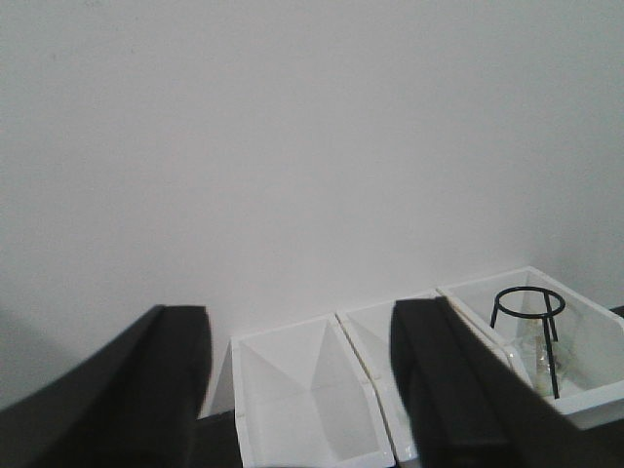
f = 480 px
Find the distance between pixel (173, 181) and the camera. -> Roughly 62.4 centimeters.
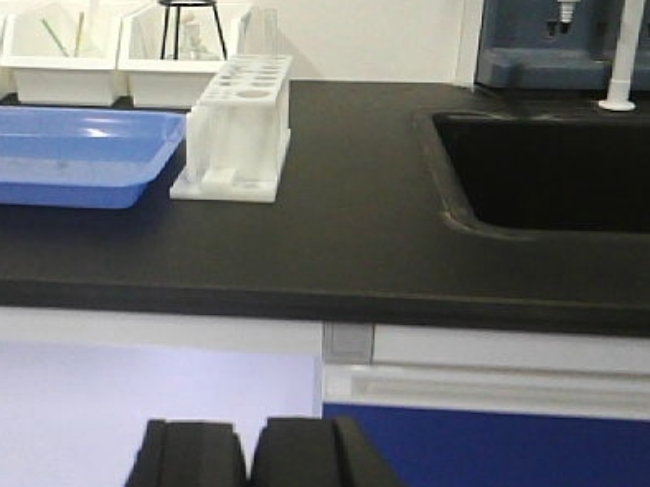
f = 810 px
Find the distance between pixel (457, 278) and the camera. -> Roughly 62.1 centimeters.
